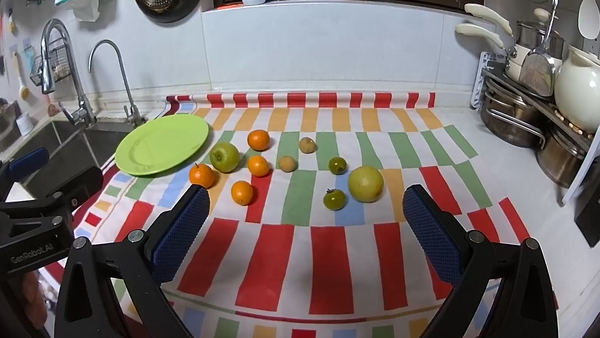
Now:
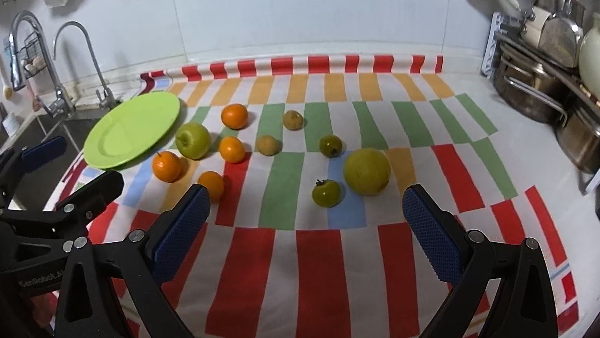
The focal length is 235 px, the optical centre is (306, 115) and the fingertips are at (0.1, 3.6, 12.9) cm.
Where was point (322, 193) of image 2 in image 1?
[331, 198]
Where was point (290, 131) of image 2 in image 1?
[304, 153]
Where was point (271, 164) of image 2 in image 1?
[289, 178]
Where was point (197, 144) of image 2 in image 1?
[230, 159]
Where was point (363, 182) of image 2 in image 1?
[363, 190]
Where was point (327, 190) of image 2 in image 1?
[335, 196]
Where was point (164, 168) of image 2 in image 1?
[201, 177]
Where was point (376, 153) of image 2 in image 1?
[374, 169]
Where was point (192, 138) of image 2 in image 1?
[226, 154]
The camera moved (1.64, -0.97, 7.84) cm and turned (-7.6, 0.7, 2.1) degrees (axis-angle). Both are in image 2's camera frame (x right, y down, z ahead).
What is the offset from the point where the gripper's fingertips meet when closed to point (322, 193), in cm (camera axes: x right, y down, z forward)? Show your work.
Match in image 1: (331, 198)
Lens distortion: too large to triangulate
Estimated depth ~ 22.1 cm
Right of the camera ~ 1.6 cm
Down from the camera ~ 7.6 cm
From the fingertips = (right, down, depth) - fingertips = (1.6, 7.6, 22.1) - (0.1, 3.6, 12.9) = (1.5, 4.0, 9.2) cm
Between the fingers? no
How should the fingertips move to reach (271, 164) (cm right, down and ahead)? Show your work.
Match in image 1: (289, 178)
Lens distortion: too large to triangulate
Estimated depth ~ 28.2 cm
Right of the camera ~ -4.3 cm
Down from the camera ~ 6.0 cm
From the fingertips = (right, down, depth) - fingertips = (-4.3, 6.0, 28.2) - (0.1, 3.6, 12.9) = (-4.4, 2.4, 15.3) cm
Between the fingers? no
